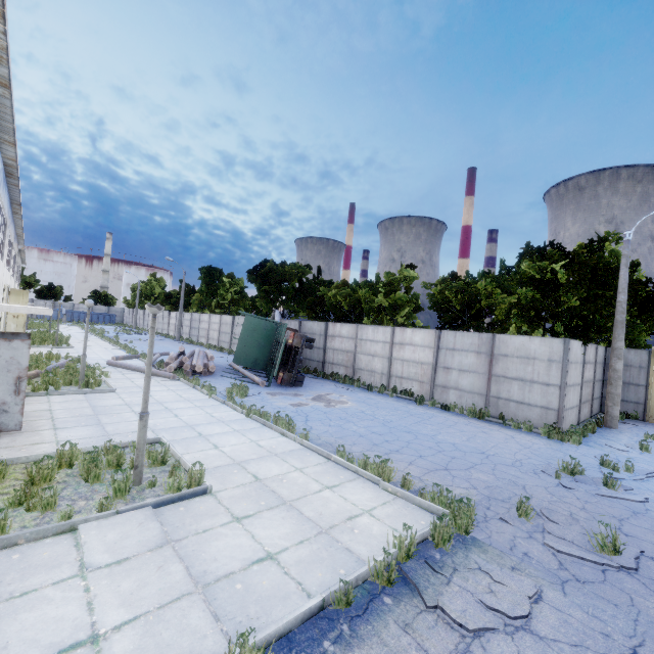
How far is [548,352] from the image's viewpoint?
1324 centimetres

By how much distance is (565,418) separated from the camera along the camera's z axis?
13094 mm

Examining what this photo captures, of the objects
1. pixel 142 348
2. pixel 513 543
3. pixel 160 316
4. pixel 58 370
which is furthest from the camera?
pixel 160 316

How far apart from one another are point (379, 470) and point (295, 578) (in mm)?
3383

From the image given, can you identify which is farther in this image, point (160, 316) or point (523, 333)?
point (160, 316)

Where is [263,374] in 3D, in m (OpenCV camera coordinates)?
(-4.03, 3.00, 20.64)

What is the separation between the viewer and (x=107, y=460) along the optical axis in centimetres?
648

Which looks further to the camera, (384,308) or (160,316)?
(160,316)

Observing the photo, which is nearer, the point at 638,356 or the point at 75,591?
the point at 75,591

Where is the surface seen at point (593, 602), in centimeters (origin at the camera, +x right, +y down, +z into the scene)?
(345, 357, 423)

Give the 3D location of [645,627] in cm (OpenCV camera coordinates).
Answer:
(381, 360, 391)

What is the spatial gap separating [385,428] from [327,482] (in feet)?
15.9

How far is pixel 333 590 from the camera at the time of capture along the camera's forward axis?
12.6ft

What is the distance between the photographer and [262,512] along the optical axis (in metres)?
5.54

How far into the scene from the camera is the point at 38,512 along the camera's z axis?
4.97 meters

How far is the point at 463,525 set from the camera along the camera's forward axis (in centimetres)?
563

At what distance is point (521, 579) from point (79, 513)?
21.4ft

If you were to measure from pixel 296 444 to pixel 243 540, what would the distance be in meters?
4.18

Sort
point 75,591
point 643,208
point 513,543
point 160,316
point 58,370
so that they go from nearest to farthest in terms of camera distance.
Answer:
1. point 75,591
2. point 513,543
3. point 58,370
4. point 160,316
5. point 643,208

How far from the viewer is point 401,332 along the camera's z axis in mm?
18500

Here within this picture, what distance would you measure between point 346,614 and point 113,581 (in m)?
2.74

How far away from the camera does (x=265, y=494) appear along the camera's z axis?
20.2ft

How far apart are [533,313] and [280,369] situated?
42.6 ft
